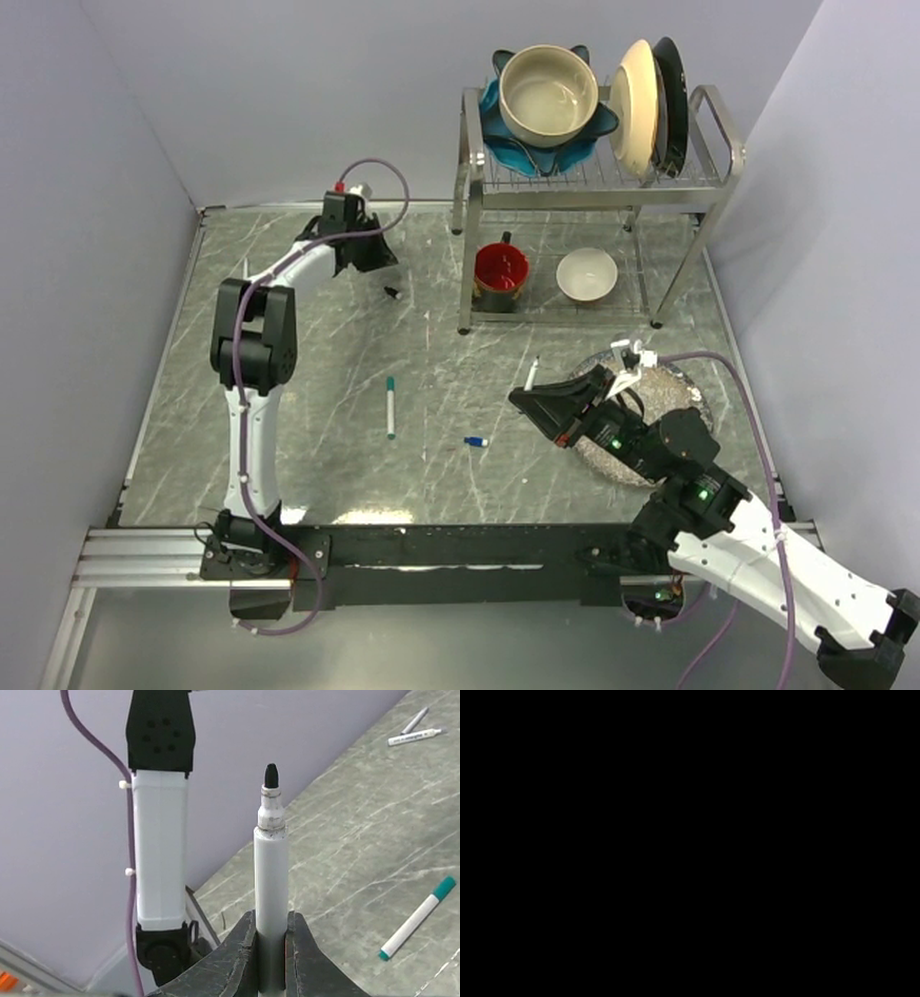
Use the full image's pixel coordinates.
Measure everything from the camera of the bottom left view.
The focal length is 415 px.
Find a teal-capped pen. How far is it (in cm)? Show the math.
Pixel: (417, 919)
Edges: (381, 958), (454, 879)
Size in the image = sqrt((454 - 381)^2 + (958 - 879)^2) = 108 px
Actual size: about 12.4 cm
Distance = focal length * actual size / size in the image = 415 * 12.4 / 108 = 47.6 cm
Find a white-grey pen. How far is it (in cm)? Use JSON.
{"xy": [271, 885], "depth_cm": 11.5}
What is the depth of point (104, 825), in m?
0.737
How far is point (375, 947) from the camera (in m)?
0.478
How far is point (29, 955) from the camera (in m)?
0.747
